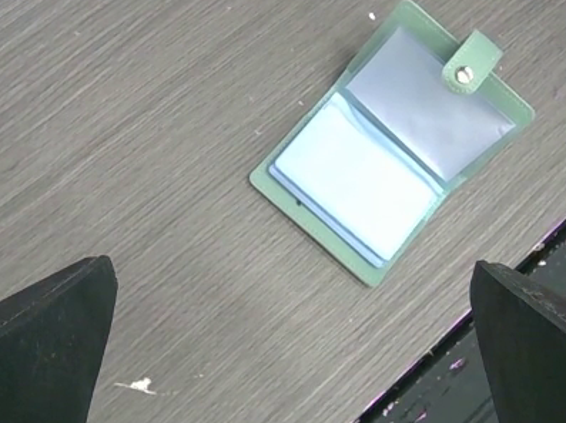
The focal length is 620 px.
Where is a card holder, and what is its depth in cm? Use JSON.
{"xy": [417, 114], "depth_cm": 38.0}
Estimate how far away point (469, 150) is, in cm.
37.9
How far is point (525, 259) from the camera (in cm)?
41.5
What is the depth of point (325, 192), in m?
0.380
